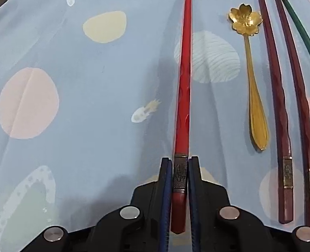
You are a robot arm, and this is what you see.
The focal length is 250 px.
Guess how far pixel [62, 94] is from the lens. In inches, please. About 6.2 in.
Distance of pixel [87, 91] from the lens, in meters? About 0.157 m.
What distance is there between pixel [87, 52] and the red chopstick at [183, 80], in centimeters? About 7.2 cm.
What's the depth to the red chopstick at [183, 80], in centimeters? About 15.2 cm.
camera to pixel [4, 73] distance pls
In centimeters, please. About 16.3 cm.
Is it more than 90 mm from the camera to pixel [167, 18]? Yes.
